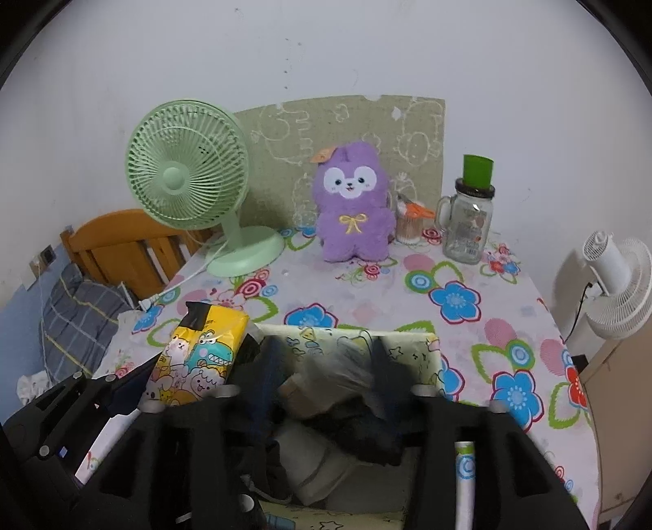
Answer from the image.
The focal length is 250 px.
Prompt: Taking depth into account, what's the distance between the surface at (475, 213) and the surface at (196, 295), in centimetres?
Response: 49.4 cm

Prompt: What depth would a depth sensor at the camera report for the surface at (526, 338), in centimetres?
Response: 25.6 cm

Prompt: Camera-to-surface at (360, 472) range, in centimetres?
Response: 16.7 cm

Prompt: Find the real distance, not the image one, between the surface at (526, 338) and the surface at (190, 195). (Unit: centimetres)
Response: 51.3 cm

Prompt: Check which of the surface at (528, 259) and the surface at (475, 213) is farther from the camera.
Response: the surface at (528, 259)

